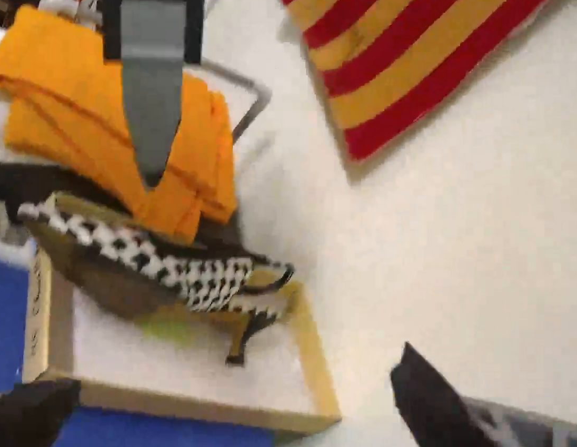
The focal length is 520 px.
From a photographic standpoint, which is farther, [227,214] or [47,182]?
[227,214]

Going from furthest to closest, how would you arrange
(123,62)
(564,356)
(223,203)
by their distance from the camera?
(223,203) > (564,356) > (123,62)

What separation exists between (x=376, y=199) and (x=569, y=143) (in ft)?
0.59

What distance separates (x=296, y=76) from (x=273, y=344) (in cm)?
35.8

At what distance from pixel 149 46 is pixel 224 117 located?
34.2cm

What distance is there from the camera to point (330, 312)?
1.674ft

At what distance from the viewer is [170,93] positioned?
0.815ft

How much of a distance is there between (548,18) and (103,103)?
38.4cm

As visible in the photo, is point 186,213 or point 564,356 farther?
point 186,213

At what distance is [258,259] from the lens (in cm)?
45.2

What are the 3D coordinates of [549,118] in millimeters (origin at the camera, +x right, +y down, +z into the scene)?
(203, -82, 400)

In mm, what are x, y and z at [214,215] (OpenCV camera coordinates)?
(-75, -10, 533)

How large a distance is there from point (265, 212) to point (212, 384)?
0.28 metres

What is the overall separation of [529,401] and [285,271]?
0.23 meters

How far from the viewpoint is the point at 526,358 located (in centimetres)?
35.9

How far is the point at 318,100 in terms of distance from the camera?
62.3 centimetres

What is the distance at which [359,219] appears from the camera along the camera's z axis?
518mm

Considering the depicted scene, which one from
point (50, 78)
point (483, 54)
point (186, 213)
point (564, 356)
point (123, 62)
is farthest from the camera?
point (186, 213)

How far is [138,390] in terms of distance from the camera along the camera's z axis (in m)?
0.33

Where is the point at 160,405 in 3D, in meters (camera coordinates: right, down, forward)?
(-0.090, 0.130, 0.352)

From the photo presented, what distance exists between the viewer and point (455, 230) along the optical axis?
434mm

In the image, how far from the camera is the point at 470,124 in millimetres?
455

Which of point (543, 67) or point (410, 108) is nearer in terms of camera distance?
point (543, 67)
